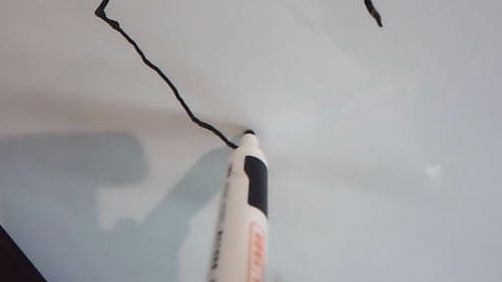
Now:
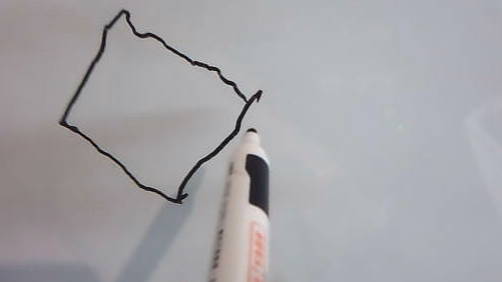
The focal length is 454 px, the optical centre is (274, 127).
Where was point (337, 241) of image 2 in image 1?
[462, 250]
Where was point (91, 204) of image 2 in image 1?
[126, 127]
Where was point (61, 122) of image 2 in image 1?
[98, 12]
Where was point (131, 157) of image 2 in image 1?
[187, 77]
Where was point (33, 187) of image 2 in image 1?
[55, 91]
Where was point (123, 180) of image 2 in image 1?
[171, 105]
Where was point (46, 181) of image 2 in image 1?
[72, 86]
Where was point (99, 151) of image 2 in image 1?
[145, 61]
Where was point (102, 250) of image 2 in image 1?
[133, 185]
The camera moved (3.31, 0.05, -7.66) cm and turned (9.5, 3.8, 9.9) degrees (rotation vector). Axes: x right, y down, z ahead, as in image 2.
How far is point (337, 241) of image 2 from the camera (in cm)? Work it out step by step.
Match in image 1: (462, 250)
Lens distortion: small
With the camera's turn undone = (462, 250) rotated by (-9.5, -3.8, -9.9) degrees = (462, 297)
Shift in x = 462 - 337 = 125 px
Pixels from centre = 462 - 274 = 188 px
Depth = (focal length * move right - pixels from centre * move ahead) / shift = (454 * 3.31 - 188 * (-7.66)) / 125 = (1502.74 - (-1440.08)) / 125 = 2942.82 / 125 = 23.5 cm
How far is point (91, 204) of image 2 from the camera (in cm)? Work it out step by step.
Match in image 1: (126, 127)
Lens distortion: small
With the camera's turn undone = (126, 127) rotated by (-9.5, -3.8, -9.9) degrees = (98, 233)
Shift in y = 233 - 204 = 29 px
Pixels from centre = 233 - 127 = 106 px
Depth = (focal length * move down - pixels from centre * move ahead) / shift = (454 * 0.05 - 106 * (-7.66)) / 29 = (22.7 - (-811.96)) / 29 = 834.66 / 29 = 28.8 cm
